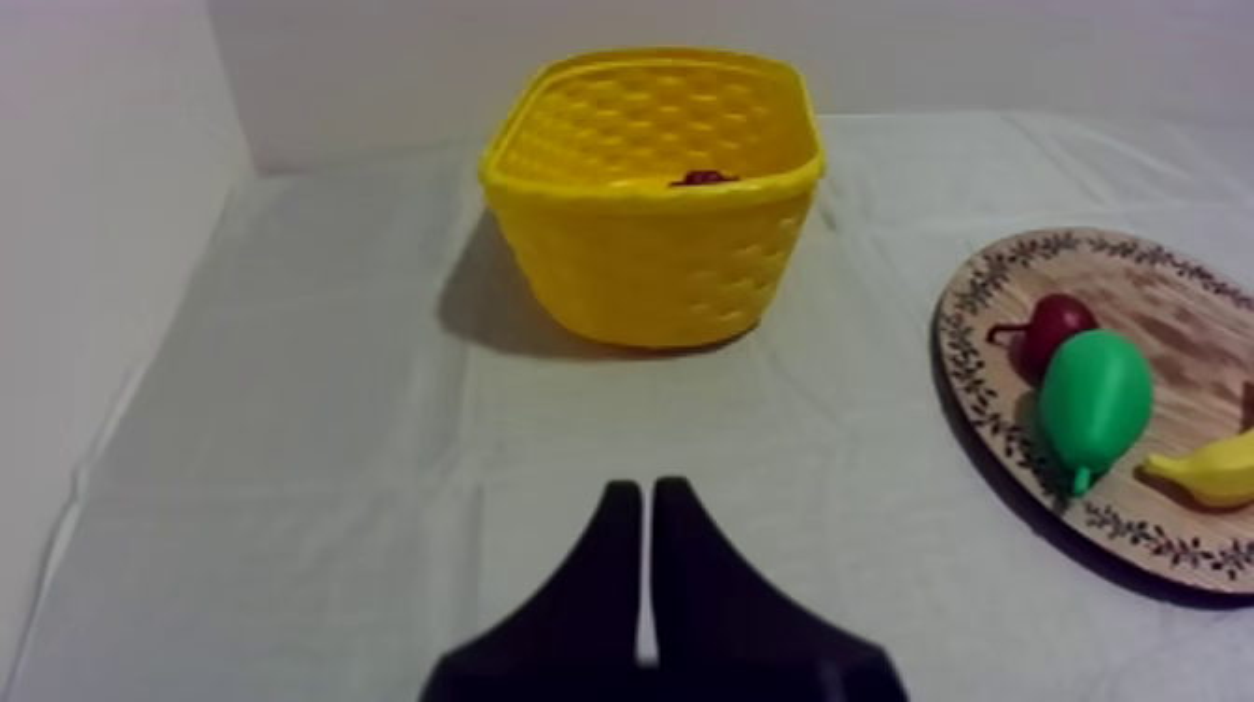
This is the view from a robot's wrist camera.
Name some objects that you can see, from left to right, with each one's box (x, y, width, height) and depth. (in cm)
- yellow plastic basket: [480, 49, 343, 298], 34.4 cm
- round wooden plate: [935, 230, 319, 364], 40.3 cm
- red toy cherry: [985, 293, 114, 90], 36.6 cm
- green toy eggplant: [1038, 330, 115, 167], 30.1 cm
- yellow toy banana: [1144, 429, 110, 79], 28.3 cm

